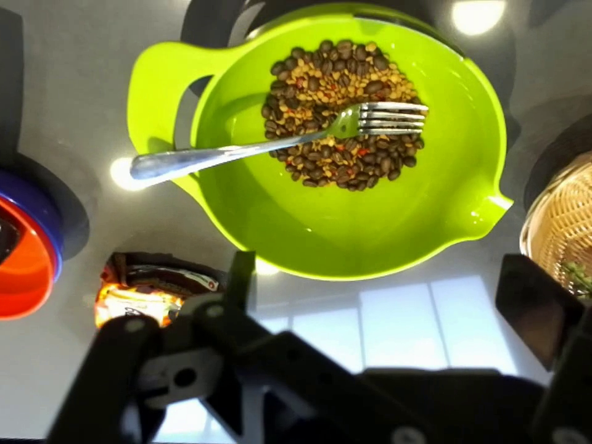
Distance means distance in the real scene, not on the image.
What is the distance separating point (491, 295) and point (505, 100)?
22.4cm

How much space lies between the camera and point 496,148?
0.26 meters

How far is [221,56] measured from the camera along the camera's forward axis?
0.24 m

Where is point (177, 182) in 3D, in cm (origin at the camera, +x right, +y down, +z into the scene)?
(-7.7, -2.6, 29.6)

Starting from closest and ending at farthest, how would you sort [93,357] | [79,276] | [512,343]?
1. [93,357]
2. [79,276]
3. [512,343]

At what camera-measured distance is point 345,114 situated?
0.32 metres

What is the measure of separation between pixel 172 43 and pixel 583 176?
328 millimetres

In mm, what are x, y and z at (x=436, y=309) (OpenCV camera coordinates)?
(153, 95, 493)

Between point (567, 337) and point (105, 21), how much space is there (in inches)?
12.91

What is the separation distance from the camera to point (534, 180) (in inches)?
14.89

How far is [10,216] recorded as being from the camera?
15.58 inches

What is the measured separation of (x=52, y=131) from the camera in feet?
1.22

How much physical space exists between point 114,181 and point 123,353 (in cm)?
33.4

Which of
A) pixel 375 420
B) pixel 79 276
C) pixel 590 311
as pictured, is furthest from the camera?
pixel 79 276

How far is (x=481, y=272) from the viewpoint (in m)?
0.45

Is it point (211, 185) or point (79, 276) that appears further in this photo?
point (79, 276)

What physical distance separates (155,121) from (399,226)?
0.624ft

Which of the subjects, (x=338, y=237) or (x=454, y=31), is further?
(x=338, y=237)

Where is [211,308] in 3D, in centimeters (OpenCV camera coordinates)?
(-2.1, 2.2, 11.4)

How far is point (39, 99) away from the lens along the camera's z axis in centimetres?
35.4

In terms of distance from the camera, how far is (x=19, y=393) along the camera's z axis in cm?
64.9

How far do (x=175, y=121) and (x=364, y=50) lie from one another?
0.449ft

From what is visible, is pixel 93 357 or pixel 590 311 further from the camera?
pixel 590 311
